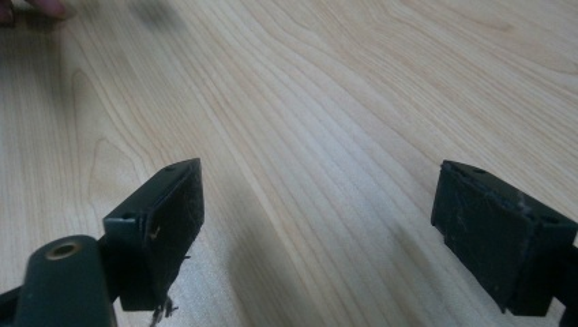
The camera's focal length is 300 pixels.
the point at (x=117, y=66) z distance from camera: 0.171 metres.
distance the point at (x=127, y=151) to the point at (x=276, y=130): 0.071 metres.
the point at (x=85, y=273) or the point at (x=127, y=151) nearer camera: The point at (x=85, y=273).
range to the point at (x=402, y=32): 0.173 metres.
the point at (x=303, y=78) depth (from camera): 0.158 metres.
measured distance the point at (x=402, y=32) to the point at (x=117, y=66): 0.168 metres.
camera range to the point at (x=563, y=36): 0.163 metres.
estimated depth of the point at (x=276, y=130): 0.142 metres.
